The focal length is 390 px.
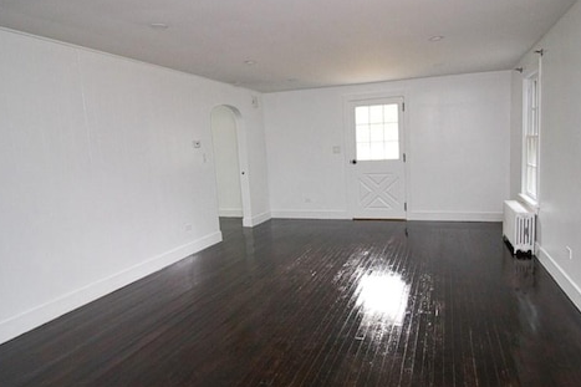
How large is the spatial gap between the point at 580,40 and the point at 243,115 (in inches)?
207

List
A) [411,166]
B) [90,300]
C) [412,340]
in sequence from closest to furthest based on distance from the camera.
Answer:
[412,340] < [90,300] < [411,166]

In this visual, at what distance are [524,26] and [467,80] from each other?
2819mm

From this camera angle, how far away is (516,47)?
15.1ft

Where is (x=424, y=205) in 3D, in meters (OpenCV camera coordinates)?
(2.48, 0.23, 7.04)

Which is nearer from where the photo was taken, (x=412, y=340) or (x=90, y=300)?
(x=412, y=340)

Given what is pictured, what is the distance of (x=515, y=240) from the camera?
15.2ft

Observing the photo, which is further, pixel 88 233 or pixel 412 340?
pixel 88 233

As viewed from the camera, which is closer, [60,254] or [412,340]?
[412,340]

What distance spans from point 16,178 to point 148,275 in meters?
1.84

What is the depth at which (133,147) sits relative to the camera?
4.76 metres

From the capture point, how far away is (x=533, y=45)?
14.8 feet

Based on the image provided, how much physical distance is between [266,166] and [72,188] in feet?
14.5

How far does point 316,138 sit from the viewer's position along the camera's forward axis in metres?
7.67

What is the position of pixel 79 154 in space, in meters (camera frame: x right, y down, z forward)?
(-2.08, -0.38, 4.09)

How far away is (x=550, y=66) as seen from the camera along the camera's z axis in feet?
12.7

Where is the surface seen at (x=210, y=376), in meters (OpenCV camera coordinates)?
(-0.52, 1.20, 2.62)

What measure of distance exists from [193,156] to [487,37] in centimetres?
405

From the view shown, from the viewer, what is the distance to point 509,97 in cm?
625

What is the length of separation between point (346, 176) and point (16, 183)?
207 inches

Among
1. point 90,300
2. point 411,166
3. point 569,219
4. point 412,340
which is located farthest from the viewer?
point 411,166

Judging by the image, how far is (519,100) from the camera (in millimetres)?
5532

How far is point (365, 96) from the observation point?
23.5 ft
